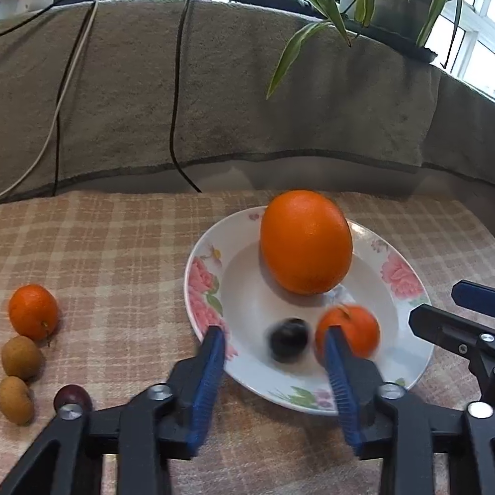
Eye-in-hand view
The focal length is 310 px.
**Question:** Should the robot plan a narrower path for the dark round plum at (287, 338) than for the large orange at (306, 240)?
(a) yes
(b) no
**Answer:** a

**Question:** If the dark round plum rested centered on top of the large orange at (306, 240), would it hide the large orange at (306, 240) from a camera looking straight down?
(a) yes
(b) no
**Answer:** b

**Question:** Would a camera move just long enough to touch the dark cherry at (69, 394) be too short to touch the large orange at (306, 240)?
(a) no
(b) yes
**Answer:** b

**Question:** Along the image's horizontal, which way should someone push the dark round plum to move it toward the dark cherry at (69, 394), right or left?
(a) left
(b) right
**Answer:** a

**Question:** The arm must reach the dark round plum, starting from the dark cherry at (69, 394); which direction across the image is that, right or left?
(a) right
(b) left
**Answer:** a

